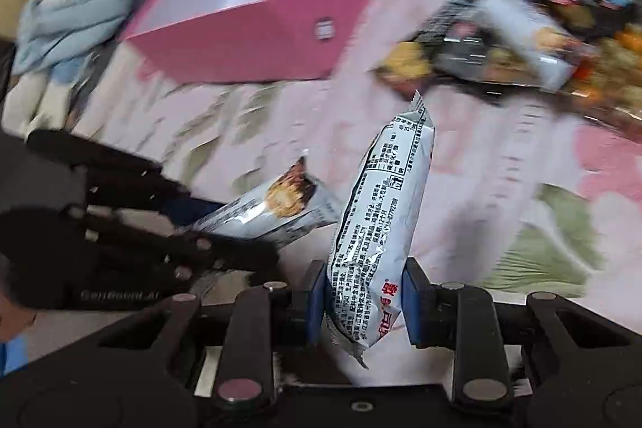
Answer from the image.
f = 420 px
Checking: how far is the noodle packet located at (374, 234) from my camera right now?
Maybe 13.2 centimetres.

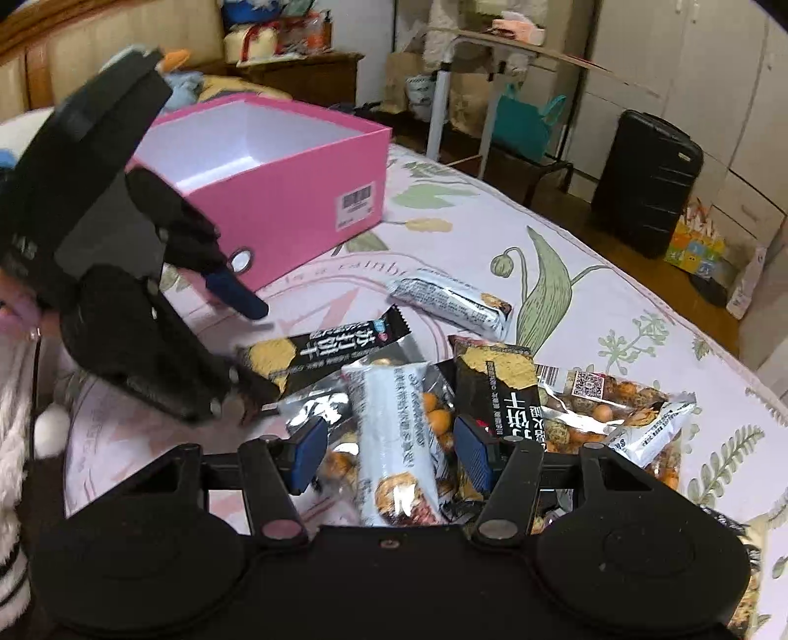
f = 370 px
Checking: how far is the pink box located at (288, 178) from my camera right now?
Maybe 25.7 centimetres.

